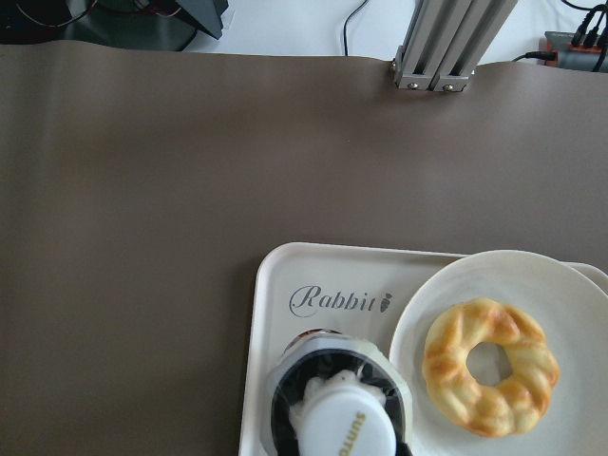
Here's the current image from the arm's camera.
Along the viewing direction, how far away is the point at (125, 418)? 36.3 centimetres
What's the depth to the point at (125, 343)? 37.5 centimetres
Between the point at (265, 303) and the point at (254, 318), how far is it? 1.8 centimetres
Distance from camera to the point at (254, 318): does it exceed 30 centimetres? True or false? true
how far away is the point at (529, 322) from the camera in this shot 34.5 centimetres
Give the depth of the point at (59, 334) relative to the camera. 37.7 centimetres
